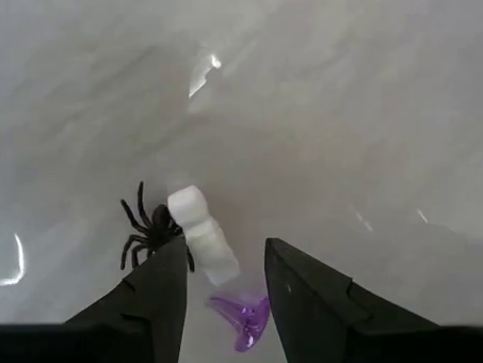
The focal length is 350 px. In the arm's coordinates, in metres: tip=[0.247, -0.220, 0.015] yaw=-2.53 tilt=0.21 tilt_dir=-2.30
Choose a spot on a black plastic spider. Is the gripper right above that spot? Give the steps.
Black plastic spider: pixel (161, 230)
Spot straight below the gripper: (221, 241)
Error right in the image ≈ -0.019 m
Error up in the image ≈ 0.002 m
Image right, in the arm's axes = (cos(yaw), sin(yaw)) = (cos(-2.53), sin(-2.53)) = (-0.819, -0.574)
Image up, in the arm's axes = (-sin(yaw), cos(yaw)) = (0.574, -0.819)
Move = error right × image right + error up × image up = -0.019 × (-0.819, -0.574) + 0.002 × (0.574, -0.819) = (0.017, 0.009) m
Goal = tip + move = (0.247, -0.220) + (0.017, 0.009) = (0.264, -0.211) m
Distance to move = √(0.017² + 0.009²) = 0.019 m
Lined up (within 0.02 m)? 0.019 < 0.02, so yes
